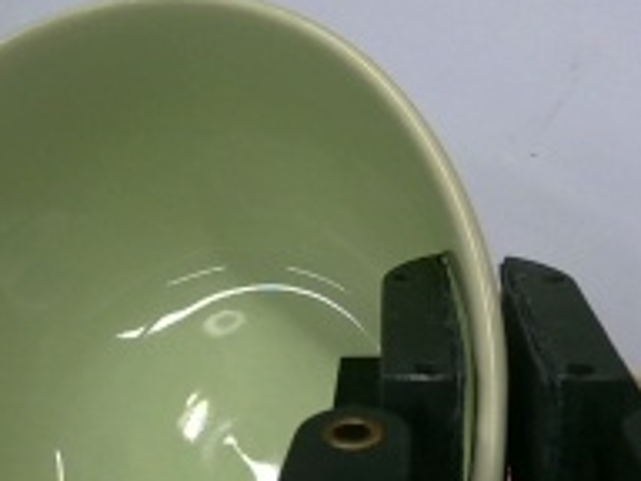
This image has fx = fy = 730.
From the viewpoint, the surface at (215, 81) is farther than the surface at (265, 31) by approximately 2 cm.
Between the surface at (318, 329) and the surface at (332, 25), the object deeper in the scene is the surface at (332, 25).
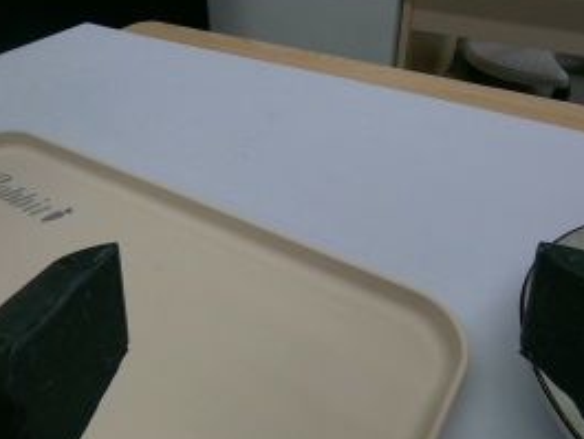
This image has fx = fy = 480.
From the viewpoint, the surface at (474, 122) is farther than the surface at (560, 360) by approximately 30 cm.
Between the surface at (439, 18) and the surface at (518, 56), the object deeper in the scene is the surface at (518, 56).
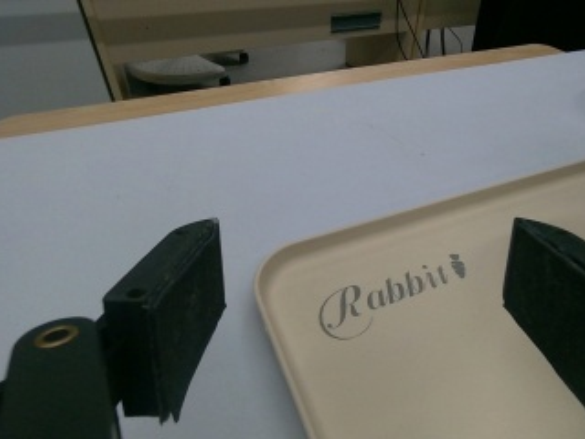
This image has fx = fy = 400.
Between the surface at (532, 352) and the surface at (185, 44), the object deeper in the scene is the surface at (185, 44).
